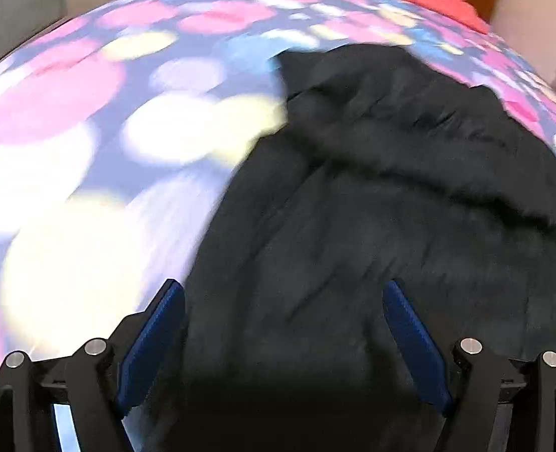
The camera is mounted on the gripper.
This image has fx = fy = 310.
Compute the depth of the spot at pixel 222,22 in camera coordinates.
A) 25.0 inches
B) 15.2 inches
C) 5.6 inches
D) 9.3 inches
B)
Which one is closer to the lens, the spot at pixel 502,98 or the black garment at 410,191, in this image?
A) the black garment at 410,191
B) the spot at pixel 502,98
A)
camera to the bed at 49,141 distance pls
A) 11.4 inches
B) 25.9 inches
C) 17.2 inches
D) 7.5 inches
D)
Is the spot at pixel 499,172 located more distant from the camera compared to the spot at pixel 43,243?
A) No
B) Yes
B)
what depth is the spot at pixel 84,5 at
A) 56.7 inches
B) 26.9 inches
A)
In the actual world, the bed at 49,141 is how far from the spot at pixel 324,211?
A) 8.6 inches
B) 5.5 inches
A)
